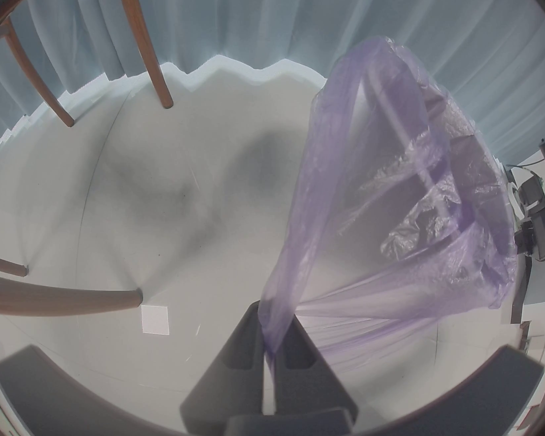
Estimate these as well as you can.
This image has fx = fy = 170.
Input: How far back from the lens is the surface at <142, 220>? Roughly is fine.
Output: Somewhere near 25 centimeters.
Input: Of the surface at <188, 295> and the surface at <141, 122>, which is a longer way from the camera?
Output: The more distant is the surface at <141, 122>.
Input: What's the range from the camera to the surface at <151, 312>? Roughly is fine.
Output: Looks like 21 centimeters.
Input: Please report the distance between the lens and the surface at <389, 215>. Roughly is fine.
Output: Around 32 centimeters.
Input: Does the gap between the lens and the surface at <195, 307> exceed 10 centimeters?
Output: Yes.
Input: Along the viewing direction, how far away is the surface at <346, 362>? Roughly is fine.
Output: It's 23 centimeters away.
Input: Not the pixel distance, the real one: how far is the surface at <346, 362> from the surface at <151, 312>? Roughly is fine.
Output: Roughly 33 centimeters in a straight line.
